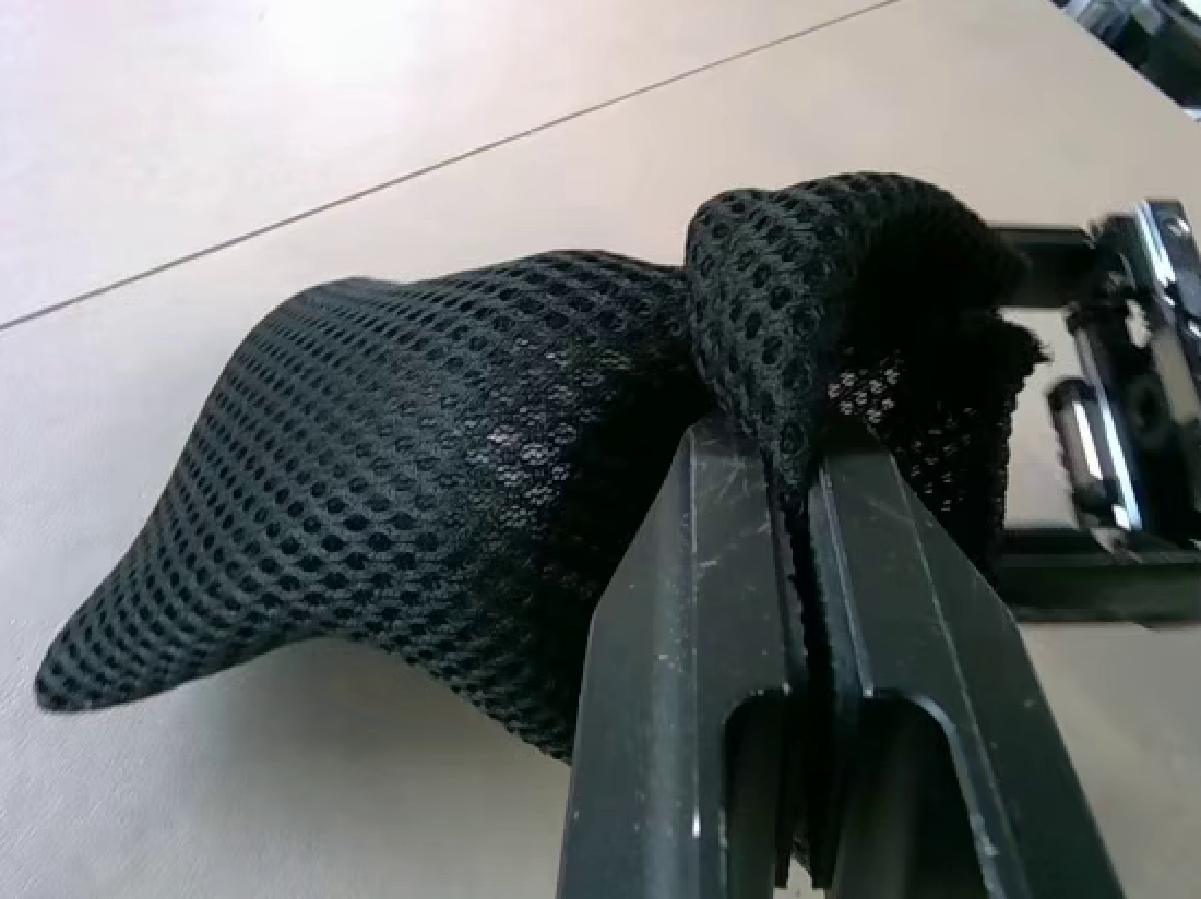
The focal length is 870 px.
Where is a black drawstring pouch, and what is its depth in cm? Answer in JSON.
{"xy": [455, 444], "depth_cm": 9.0}
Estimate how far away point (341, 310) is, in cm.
11.6
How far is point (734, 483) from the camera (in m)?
0.073
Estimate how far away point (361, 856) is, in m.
0.131
